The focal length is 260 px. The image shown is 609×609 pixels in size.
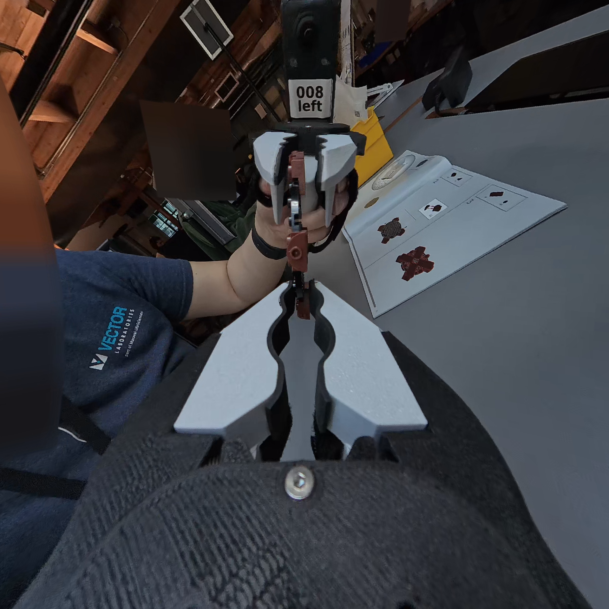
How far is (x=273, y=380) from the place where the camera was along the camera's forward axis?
76 millimetres

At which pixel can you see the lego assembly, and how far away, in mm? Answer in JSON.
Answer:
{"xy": [295, 204], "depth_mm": 120}

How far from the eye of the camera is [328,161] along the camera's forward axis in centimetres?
14.5

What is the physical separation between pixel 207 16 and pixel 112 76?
125.12 inches

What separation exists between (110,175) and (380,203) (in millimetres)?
5983

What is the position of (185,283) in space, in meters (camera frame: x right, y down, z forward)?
(-0.201, -0.035, 0.429)

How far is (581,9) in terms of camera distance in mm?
1632

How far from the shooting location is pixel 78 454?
10.57 inches

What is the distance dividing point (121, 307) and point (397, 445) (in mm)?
416

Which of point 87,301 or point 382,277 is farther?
point 87,301

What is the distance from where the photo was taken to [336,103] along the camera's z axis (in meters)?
0.520

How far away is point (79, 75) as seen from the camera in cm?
380.2

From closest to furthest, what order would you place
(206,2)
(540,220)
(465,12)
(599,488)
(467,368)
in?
(599,488), (467,368), (540,220), (206,2), (465,12)

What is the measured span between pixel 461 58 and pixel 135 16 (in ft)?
17.689

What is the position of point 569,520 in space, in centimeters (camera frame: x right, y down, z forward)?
(11.4, 9.2, 11.0)

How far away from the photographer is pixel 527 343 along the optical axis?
16.1 centimetres

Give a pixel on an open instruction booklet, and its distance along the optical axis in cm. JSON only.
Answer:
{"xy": [444, 230], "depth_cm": 28.2}

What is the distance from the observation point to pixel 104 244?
0.820 m

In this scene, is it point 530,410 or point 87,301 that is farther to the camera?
point 87,301
